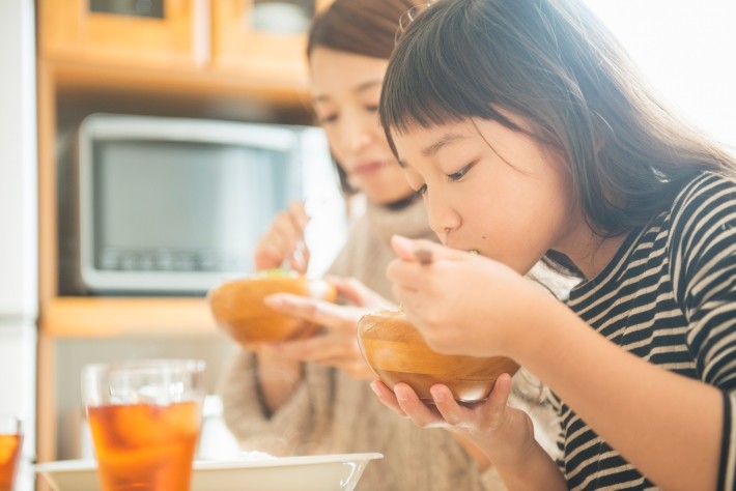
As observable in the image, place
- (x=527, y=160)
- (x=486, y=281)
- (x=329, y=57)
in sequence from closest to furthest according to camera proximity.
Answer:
1. (x=486, y=281)
2. (x=527, y=160)
3. (x=329, y=57)

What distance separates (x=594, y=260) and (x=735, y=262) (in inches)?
12.2

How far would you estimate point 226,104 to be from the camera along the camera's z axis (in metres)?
2.59

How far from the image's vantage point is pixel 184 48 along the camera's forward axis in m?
2.40

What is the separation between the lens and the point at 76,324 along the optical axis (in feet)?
7.39

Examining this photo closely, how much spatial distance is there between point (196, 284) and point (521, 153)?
1645mm

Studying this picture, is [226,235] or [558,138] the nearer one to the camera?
[558,138]

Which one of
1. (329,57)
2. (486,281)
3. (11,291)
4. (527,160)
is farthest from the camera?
(11,291)

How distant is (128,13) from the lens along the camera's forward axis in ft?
7.79

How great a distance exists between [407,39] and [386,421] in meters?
0.90

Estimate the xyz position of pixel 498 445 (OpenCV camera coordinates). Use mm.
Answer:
(145, 223, 950)

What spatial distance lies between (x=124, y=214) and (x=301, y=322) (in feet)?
3.86

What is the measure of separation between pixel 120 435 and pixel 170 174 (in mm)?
1758

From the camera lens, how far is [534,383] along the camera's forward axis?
1188 millimetres

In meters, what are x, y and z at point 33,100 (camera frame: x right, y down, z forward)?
(-0.89, -0.38, 2.27)

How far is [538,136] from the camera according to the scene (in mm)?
889

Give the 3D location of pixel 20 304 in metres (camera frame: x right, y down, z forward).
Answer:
(-0.88, 0.15, 2.17)

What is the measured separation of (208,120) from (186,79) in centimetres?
25

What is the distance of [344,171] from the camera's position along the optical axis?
1883 millimetres

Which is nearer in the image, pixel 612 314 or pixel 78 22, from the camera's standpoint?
pixel 612 314

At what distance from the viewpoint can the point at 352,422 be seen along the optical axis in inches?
69.4

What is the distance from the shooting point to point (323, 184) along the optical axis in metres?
2.54

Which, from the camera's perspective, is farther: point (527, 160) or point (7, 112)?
point (7, 112)
